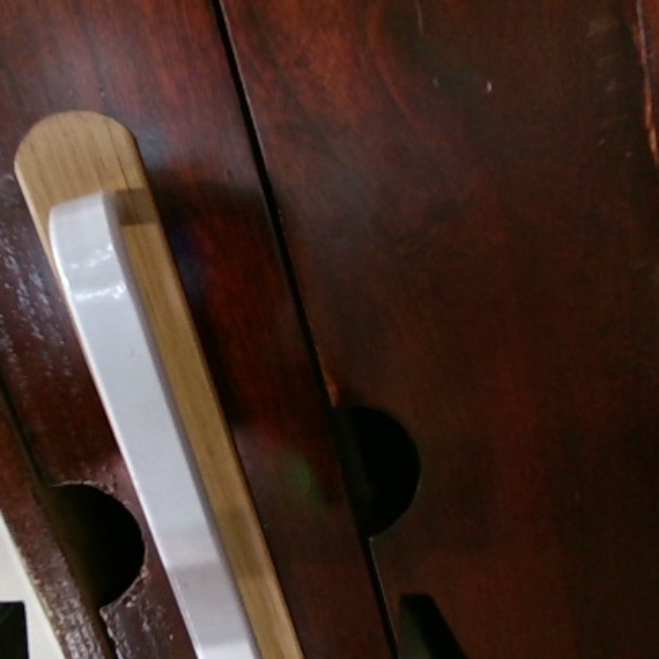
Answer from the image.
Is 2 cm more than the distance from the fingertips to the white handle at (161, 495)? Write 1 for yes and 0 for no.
0
